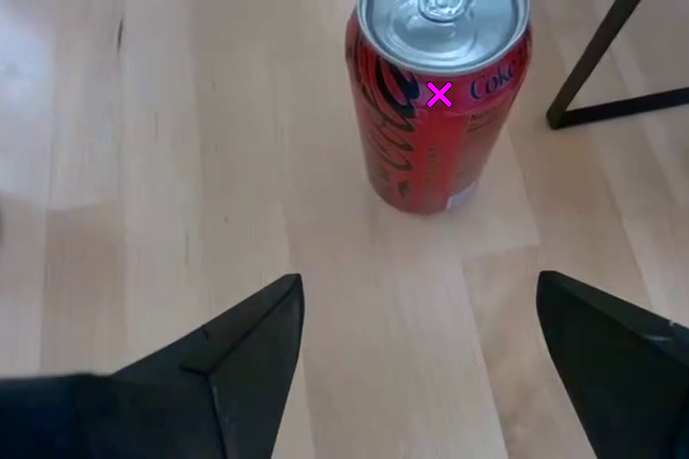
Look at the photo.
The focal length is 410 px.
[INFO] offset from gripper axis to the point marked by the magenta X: 0.9cm to the right, 5.0cm up
